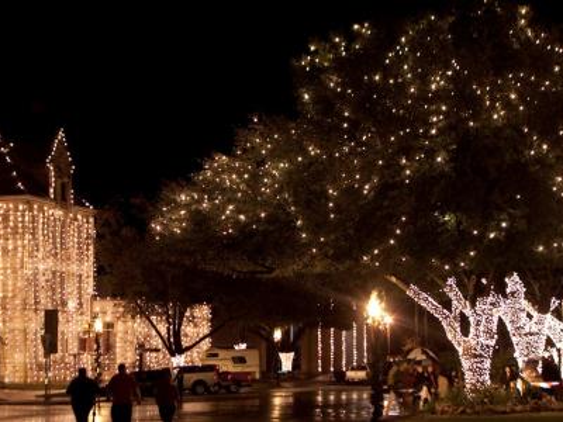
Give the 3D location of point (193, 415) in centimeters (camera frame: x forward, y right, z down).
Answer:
(3829, -258, 602)

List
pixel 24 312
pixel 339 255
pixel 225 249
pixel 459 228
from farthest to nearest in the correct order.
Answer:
pixel 24 312 > pixel 225 249 > pixel 339 255 > pixel 459 228

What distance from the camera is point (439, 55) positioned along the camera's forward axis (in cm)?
2856

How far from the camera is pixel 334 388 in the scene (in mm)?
68102

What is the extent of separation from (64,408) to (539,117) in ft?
74.1

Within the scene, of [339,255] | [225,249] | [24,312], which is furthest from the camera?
[24,312]

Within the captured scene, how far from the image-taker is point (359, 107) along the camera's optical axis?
99.6ft

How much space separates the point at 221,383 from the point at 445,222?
115 ft

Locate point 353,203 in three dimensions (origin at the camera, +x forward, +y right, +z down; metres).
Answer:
(30.09, 1.66, -0.18)

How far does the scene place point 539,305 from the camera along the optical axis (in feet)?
149

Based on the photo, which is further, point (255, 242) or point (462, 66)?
point (255, 242)

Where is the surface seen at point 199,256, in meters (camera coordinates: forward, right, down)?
(40.48, -2.56, 1.42)

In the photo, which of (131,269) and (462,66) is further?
(131,269)

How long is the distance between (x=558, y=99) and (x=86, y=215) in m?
49.7

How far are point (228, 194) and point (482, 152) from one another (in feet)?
40.5

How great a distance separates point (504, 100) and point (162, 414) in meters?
10.1

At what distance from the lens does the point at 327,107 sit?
3175cm

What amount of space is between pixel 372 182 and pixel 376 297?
11.5 m

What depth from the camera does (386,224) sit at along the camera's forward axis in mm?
29634

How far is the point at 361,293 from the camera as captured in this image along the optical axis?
50652mm

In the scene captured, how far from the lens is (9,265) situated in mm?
66959

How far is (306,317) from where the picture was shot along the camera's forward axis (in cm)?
7804
